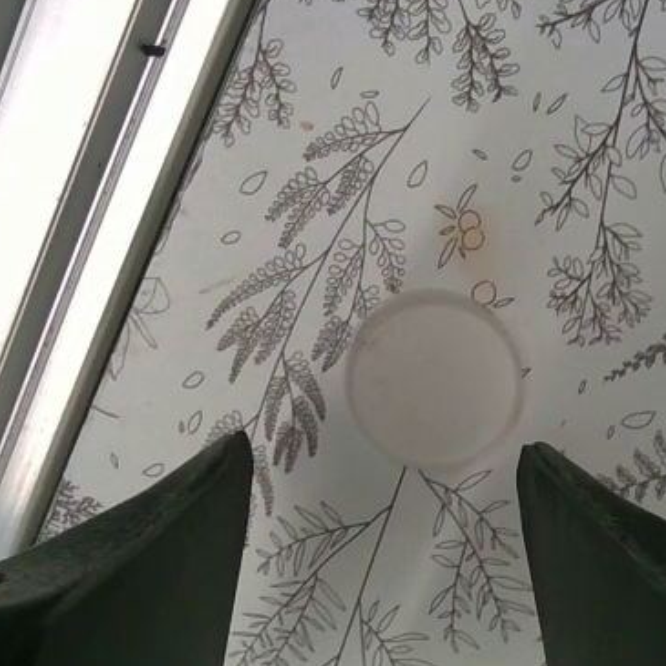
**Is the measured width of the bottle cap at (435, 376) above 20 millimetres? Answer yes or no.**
Yes.

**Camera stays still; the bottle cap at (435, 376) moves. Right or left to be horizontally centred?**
Left.

